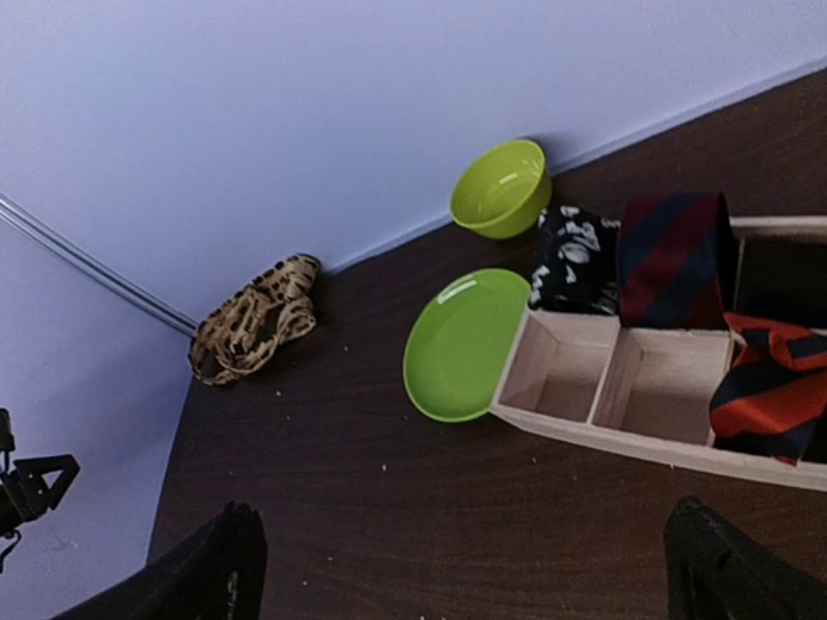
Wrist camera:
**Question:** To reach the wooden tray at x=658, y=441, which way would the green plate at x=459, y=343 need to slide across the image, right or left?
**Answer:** right

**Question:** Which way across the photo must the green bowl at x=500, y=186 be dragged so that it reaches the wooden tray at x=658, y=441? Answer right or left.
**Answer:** right

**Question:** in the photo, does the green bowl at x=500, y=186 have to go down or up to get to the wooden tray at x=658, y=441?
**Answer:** down

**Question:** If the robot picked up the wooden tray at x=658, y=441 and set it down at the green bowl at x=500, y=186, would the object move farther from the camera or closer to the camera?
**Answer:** farther

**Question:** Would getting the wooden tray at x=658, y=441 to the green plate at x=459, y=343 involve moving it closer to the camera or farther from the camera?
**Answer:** farther

